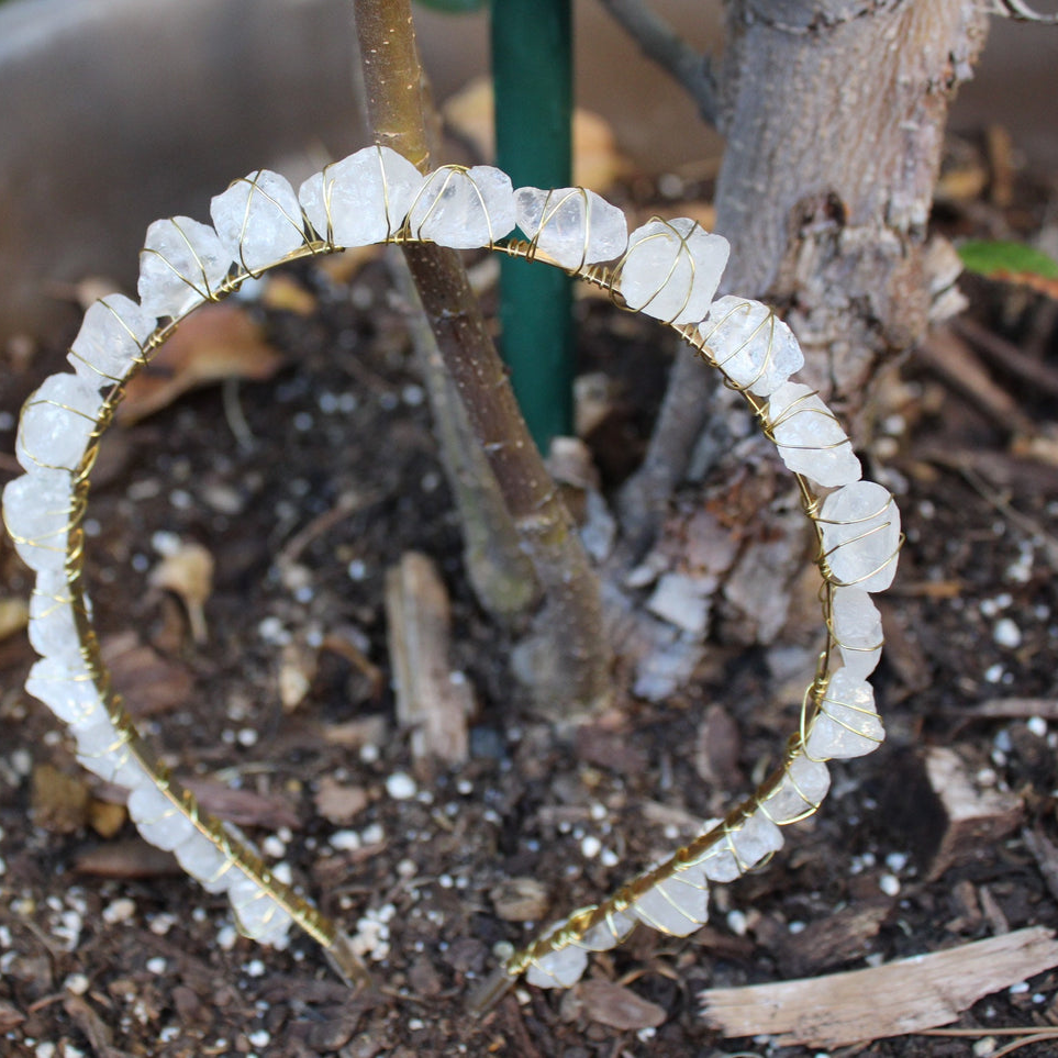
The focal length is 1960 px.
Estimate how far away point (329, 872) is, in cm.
41.3
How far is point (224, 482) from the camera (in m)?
0.494
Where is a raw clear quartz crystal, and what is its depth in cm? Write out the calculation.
Position in the image: (360, 198)
Opposite edges: (307, 218), (421, 174)
Size in pixels = sqrt((421 - 307)**2 + (218 - 174)**2) = 122 px
Real size ~ 2.0 cm
Distance = focal length * real size / size in pixels = 1960 * 2.0 / 122 = 32.1 cm
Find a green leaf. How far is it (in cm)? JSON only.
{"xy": [1016, 266], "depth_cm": 41.6}
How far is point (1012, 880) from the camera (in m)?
0.399
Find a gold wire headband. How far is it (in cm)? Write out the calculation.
Position in the image: (454, 223)
Opposite edges: (29, 401), (880, 630)
Size in pixels = sqrt((880 - 29)**2 + (630 - 401)**2) = 881 px
Real size ~ 15.0 cm
Distance = focal length * real size / size in pixels = 1960 * 15.0 / 881 = 33.4 cm
